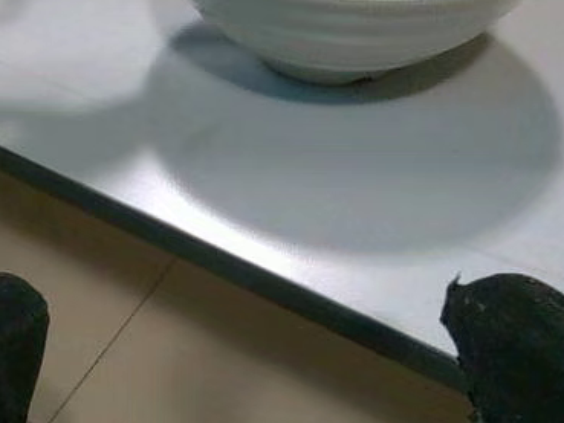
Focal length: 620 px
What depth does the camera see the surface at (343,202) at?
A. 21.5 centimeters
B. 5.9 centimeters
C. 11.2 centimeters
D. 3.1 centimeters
A

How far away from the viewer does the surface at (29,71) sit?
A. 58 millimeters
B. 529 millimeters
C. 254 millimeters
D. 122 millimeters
C

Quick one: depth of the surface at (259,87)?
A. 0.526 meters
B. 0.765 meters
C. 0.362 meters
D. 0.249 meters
D

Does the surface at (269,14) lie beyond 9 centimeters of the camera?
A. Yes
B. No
A

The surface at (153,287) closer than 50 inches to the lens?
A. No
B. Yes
B

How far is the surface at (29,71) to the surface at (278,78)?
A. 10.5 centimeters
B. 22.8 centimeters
A

